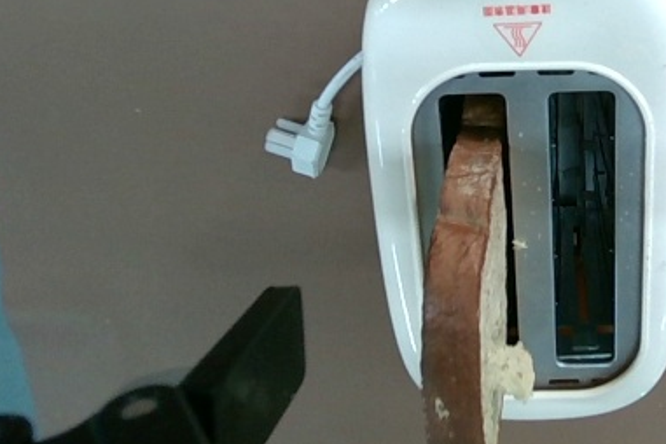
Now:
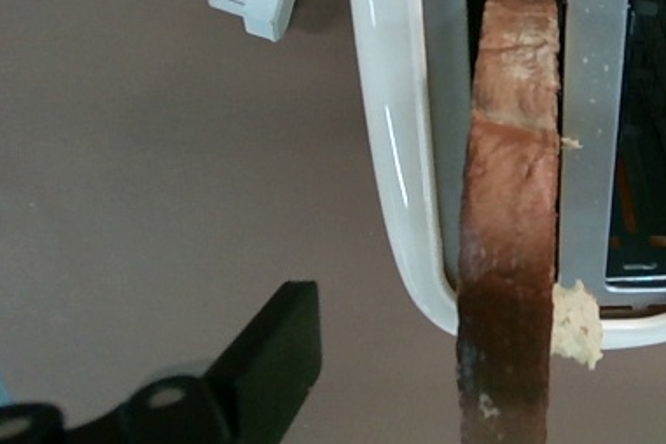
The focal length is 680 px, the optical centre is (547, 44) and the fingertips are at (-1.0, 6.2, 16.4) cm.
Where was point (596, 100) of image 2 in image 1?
[535, 212]
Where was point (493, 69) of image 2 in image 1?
[452, 188]
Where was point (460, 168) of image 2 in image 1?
[426, 251]
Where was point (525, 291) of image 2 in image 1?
[461, 325]
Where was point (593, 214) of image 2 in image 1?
[541, 299]
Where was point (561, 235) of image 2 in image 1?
[517, 318]
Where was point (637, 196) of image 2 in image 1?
[591, 297]
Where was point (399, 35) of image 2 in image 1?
[397, 170]
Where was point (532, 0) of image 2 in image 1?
[485, 143]
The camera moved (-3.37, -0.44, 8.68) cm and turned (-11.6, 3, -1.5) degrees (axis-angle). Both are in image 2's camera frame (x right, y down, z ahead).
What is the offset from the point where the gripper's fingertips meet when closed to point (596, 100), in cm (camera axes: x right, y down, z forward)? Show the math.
In image 1: (535, 212)
Lens distortion: small
With the camera's turn undone = (535, 212) rotated by (11.6, -3, 1.5) degrees = (498, 70)
Shift in x = 498 - 596 = -98 px
Pixels from centre = 498 - 547 = -49 px
Depth = (focal length * move right - pixels from centre * move ahead) / shift = (680 * (-3.37) - (-49) * 8.68) / (-98) = (-2291.6 - (-425.32)) / (-98) = -1866.28 / (-98) = 19.0 cm
Right of the camera = (x - centre x) * depth / focal length = (596 - 547) * 19.0 / 680 = 1.4 cm
Down from the camera = (y - centre y) * depth / focal length = (100 - 44) * 19.0 / 680 = 1.6 cm
From the fingertips = (right, down, depth) - fingertips = (1.4, 1.6, 19.0) - (-1.0, 6.2, 16.4) = (2.4, -4.6, 2.6) cm
Between the fingers? no
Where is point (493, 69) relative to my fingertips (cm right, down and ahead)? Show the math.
In image 1: (452, 188)
Lens distortion: small
With the camera's turn undone = (452, 188) rotated by (11.6, -3, 1.5) degrees = (416, 46)
Shift in x = 416 - 493 = -77 px
Pixels from centre = 416 - 547 = -131 px
Depth = (focal length * move right - pixels from centre * move ahead) / shift = (680 * (-3.37) - (-131) * 8.68) / (-77) = (-2291.6 - (-1137.08)) / (-77) = -1154.52 / (-77) = 15.0 cm
Right of the camera = (x - centre x) * depth / focal length = (493 - 547) * 15.0 / 680 = -1.2 cm
Down from the camera = (y - centre y) * depth / focal length = (69 - 44) * 15.0 / 680 = 0.6 cm
From the fingertips = (right, down, depth) - fingertips = (-1.2, 0.6, 15.0) - (-1.0, 6.2, 16.4) = (-0.2, -5.6, -1.4) cm
Between the fingers? no
